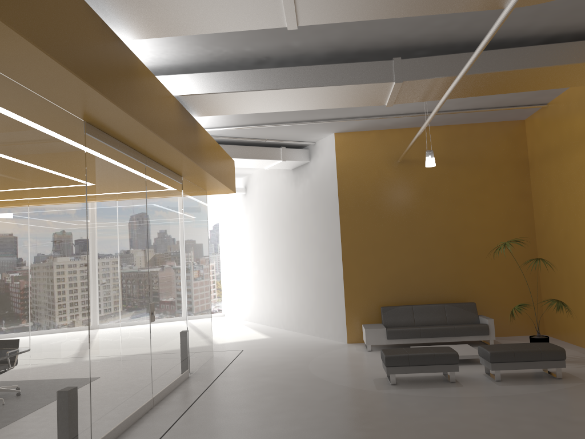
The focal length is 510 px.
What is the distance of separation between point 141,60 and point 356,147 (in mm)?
5483

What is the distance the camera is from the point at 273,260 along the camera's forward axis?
14.0 m

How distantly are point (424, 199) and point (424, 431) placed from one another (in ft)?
21.0

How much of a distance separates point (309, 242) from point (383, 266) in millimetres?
2103

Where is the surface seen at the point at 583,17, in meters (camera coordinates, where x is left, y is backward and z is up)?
(-3.50, -6.10, 2.43)

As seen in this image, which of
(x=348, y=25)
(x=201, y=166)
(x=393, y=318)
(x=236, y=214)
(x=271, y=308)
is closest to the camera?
(x=348, y=25)

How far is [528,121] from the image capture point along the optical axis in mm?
10585

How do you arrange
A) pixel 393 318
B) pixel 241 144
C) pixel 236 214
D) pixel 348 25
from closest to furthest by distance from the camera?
1. pixel 348 25
2. pixel 393 318
3. pixel 241 144
4. pixel 236 214

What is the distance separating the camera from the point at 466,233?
1064cm

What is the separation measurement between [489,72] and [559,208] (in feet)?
13.7

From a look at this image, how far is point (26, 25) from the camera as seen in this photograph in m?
3.28

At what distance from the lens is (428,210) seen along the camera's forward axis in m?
10.7

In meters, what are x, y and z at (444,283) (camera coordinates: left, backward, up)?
(-3.17, -10.59, -1.34)

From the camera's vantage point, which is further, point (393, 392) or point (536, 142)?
point (536, 142)

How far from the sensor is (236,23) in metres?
4.94

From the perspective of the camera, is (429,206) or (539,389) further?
(429,206)

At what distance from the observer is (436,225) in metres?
10.7

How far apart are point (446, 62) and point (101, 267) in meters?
4.87

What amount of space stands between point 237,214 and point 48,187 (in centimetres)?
1218

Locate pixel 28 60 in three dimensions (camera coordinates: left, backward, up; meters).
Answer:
(1.87, -3.59, 1.13)

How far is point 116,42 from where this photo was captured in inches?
187

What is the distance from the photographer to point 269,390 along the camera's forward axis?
7044mm

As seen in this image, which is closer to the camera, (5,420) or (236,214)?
(5,420)
